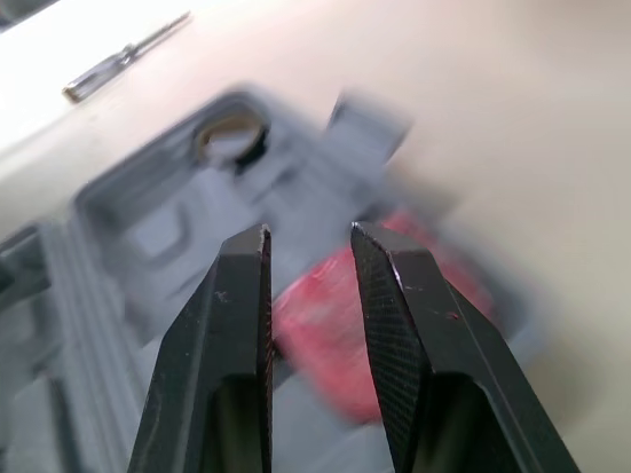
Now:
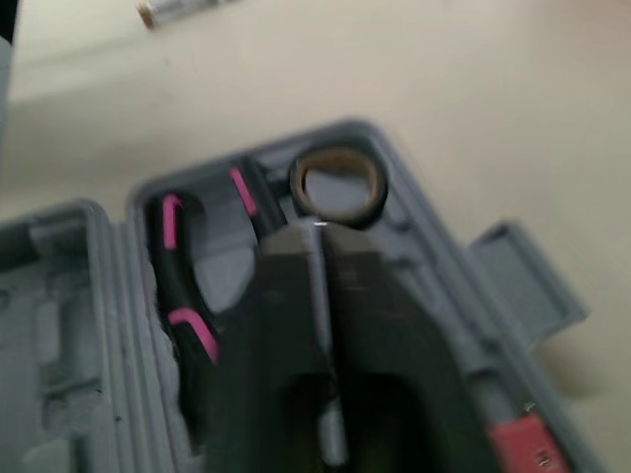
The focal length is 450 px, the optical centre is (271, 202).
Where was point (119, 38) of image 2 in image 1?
[54, 116]
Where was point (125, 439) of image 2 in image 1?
[87, 353]
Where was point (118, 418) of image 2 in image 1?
[79, 344]
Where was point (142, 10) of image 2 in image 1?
[67, 91]
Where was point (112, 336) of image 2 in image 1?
[68, 293]
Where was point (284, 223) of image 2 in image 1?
[190, 176]
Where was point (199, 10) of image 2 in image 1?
[111, 77]
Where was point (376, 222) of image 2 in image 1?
[262, 155]
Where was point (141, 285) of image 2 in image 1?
[87, 256]
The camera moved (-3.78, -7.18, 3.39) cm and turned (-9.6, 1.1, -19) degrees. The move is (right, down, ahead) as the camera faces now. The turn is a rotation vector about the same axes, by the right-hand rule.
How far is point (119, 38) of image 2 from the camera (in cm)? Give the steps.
Same point in image 1: (54, 116)
Lens distortion: small
Without the rotation = (54, 116) rotated by (9.6, -1.1, 19) degrees = (85, -39)
Disparity in y = -39 - 38 = -77 px
Pixels from centre = -39 - 202 = -241 px
Depth = (focal length * move down - pixels from centre * move ahead) / disparity = (450 * (-7.18) - (-241) * 3.39) / (-77) = (-3231 - (-816.99)) / (-77) = -2414.01 / (-77) = 31.4 cm
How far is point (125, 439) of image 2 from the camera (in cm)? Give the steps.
Same point in image 1: (87, 353)
Lens distortion: small
Without the rotation = (87, 353) rotated by (9.6, -1.1, 19) degrees = (56, 208)
Disparity in y = 208 - 439 = -231 px
Pixels from centre = 208 - 202 = 6 px
Depth = (focal length * move down - pixels from centre * move ahead) / disparity = (450 * (-7.18) - 6 * 3.39) / (-231) = (-3231 - 20.34) / (-231) = -3251.34 / (-231) = 14.1 cm
